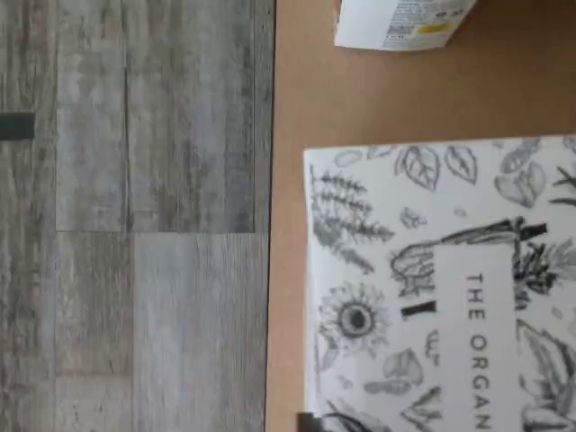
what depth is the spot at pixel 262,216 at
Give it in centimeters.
36.8 cm

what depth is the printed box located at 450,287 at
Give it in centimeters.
10.6 cm

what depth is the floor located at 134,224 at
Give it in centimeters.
36.9 cm

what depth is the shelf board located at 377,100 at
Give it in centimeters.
29.0 cm

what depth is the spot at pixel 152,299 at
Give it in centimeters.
36.8 cm

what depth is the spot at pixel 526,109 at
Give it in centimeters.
28.7 cm

